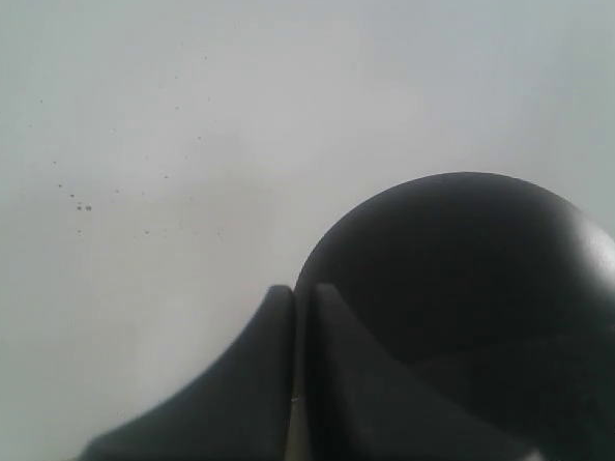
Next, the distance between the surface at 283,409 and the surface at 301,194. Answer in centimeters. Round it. 63 cm
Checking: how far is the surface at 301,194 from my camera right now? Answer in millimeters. 691 mm, roughly.
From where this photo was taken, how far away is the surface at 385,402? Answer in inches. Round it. Looks like 3 in.
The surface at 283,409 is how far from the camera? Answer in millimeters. The surface at 283,409 sits about 68 mm away.
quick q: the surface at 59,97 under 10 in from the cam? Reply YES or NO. NO
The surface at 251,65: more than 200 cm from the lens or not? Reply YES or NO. NO
